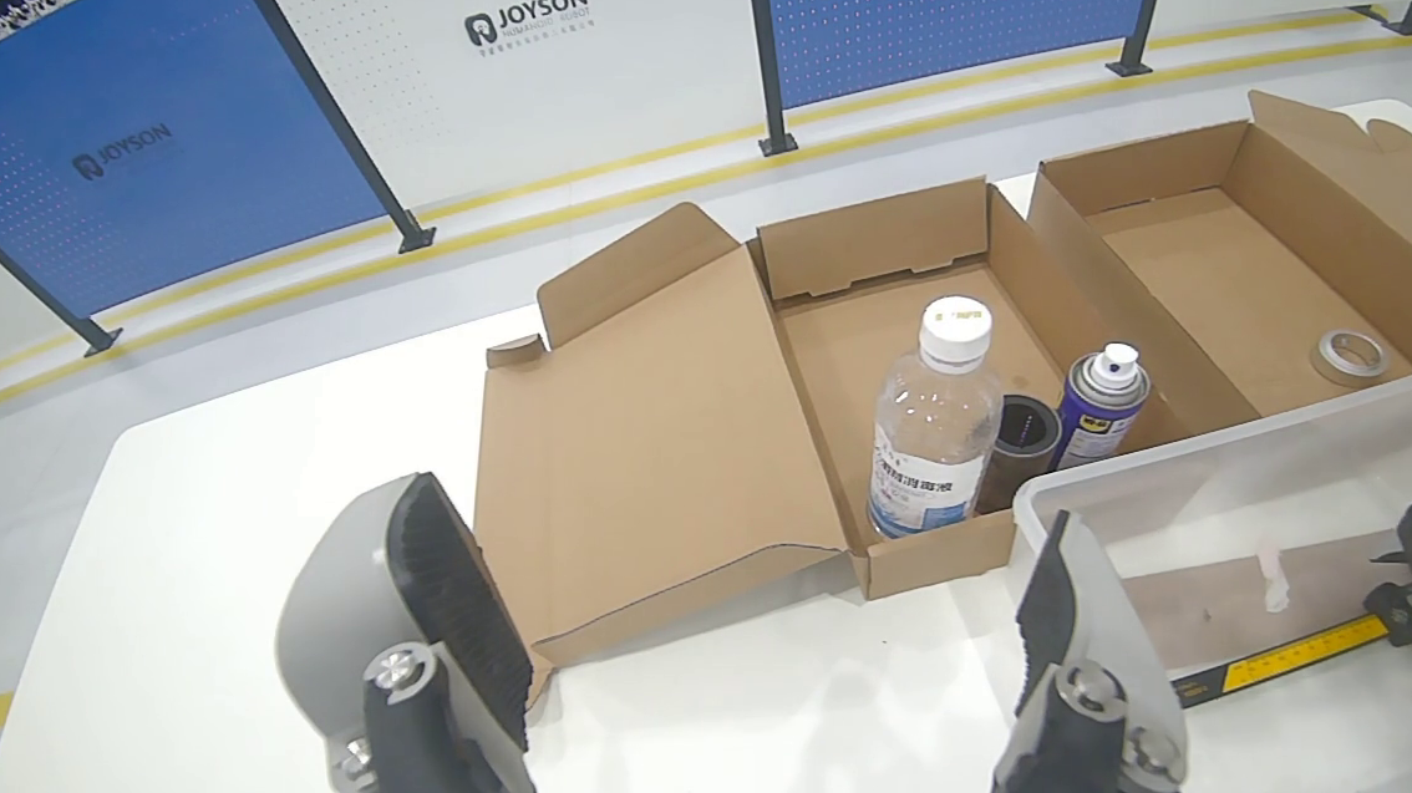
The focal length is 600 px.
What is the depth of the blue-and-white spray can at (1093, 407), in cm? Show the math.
True span ≈ 3.9 cm
Endpoints: (1062, 399), (1133, 417)
Span in pixels = √((1133 - 1062)² + (417 - 399)²) = 73 px
Depth = focal length × true span / span in pixels = 600 × 3.9 / 73 = 32.1 cm
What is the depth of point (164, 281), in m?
2.285
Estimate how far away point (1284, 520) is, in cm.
37.2
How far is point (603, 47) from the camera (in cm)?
198.7
